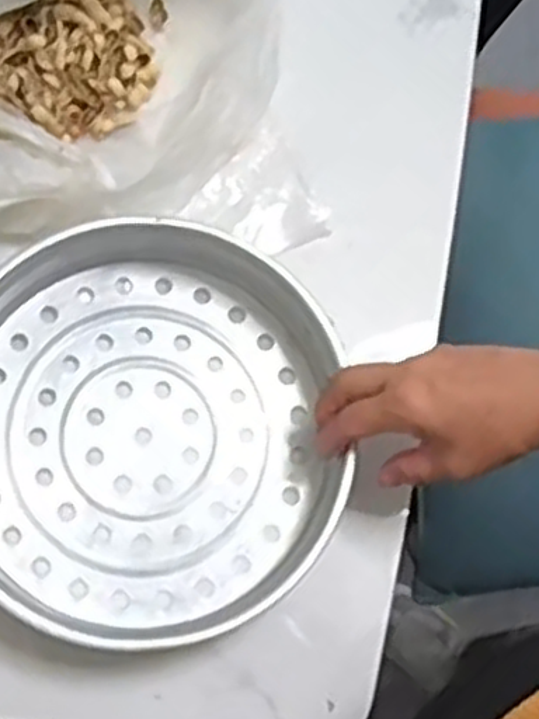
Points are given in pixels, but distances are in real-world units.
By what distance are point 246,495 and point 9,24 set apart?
1.237 ft

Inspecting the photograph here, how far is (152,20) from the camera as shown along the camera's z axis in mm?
703

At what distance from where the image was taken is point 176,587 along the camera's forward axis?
23.81 inches

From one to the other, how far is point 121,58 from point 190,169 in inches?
3.96

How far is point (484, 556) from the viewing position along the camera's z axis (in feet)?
2.769

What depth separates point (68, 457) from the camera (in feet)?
2.033

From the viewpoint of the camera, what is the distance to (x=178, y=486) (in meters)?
0.622

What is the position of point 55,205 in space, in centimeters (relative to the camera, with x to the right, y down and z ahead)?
(-14.1, -10.1, 61.2)

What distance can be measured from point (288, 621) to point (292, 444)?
11.4 centimetres

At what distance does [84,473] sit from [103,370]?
0.071 m

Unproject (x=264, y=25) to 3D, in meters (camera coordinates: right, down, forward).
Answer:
(-0.004, -0.238, 0.669)

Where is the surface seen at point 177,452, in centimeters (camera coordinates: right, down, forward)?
(-6.2, 6.2, 62.7)

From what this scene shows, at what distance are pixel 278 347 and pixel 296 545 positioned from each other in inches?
5.23

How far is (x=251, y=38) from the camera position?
0.670m

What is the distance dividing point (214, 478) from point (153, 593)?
0.083 meters

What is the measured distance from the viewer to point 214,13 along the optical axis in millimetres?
697

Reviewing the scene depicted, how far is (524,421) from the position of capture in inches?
19.89

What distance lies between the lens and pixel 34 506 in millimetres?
609
